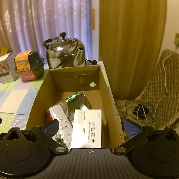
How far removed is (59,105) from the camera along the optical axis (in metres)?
0.312

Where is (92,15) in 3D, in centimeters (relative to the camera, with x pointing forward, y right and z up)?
(80.6, 2.9, 70.9)

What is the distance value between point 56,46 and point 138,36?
54.7cm

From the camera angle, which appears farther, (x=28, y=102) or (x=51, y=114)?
(x=28, y=102)

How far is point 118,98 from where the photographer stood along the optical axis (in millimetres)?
979

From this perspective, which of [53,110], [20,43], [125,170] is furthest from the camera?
[20,43]

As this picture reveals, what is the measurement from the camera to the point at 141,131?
0.079m

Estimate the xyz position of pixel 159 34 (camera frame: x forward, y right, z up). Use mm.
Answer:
(562, 520, 429)

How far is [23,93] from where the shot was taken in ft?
1.606

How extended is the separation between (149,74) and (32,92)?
90.7 centimetres

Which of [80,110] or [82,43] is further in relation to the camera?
[82,43]

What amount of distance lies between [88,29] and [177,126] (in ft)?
4.837

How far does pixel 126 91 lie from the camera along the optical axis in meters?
0.931

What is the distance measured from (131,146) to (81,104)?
0.289 metres

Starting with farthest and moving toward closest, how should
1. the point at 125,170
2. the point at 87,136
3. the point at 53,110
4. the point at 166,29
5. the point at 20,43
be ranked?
the point at 20,43
the point at 166,29
the point at 53,110
the point at 87,136
the point at 125,170

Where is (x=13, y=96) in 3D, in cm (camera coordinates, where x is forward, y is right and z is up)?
(47.4, -43.5, -3.3)

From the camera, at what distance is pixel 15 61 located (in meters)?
0.466

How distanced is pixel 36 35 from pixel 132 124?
1647 mm

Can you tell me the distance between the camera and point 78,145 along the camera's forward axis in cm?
21.2

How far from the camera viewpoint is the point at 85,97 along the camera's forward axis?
1.224ft

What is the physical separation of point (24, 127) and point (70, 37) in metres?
1.370

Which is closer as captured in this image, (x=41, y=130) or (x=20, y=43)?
(x=41, y=130)

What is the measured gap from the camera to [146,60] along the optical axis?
0.724m
